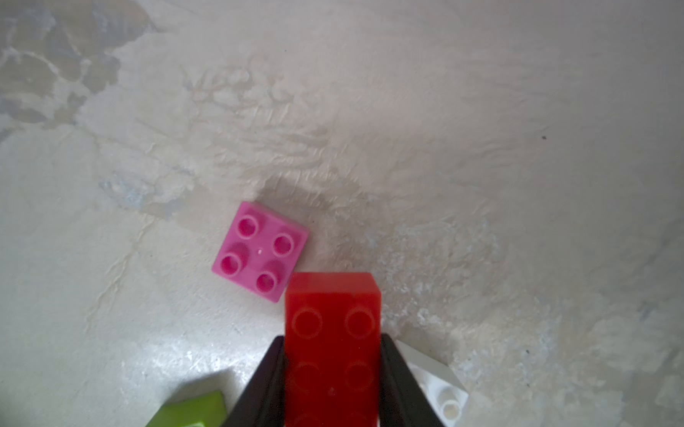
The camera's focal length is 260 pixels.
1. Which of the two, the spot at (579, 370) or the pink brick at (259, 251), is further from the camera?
spot at (579, 370)
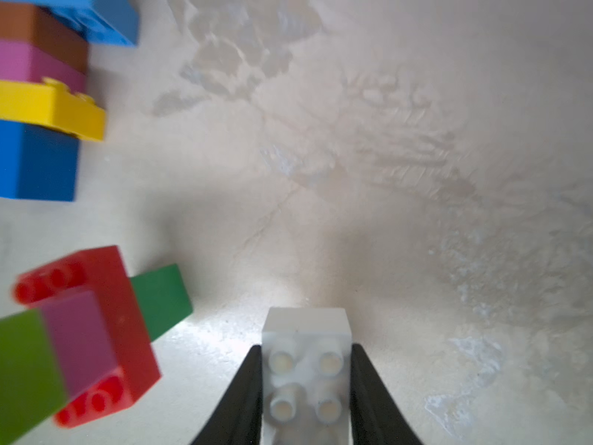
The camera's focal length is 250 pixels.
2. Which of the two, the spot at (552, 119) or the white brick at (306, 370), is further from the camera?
spot at (552, 119)
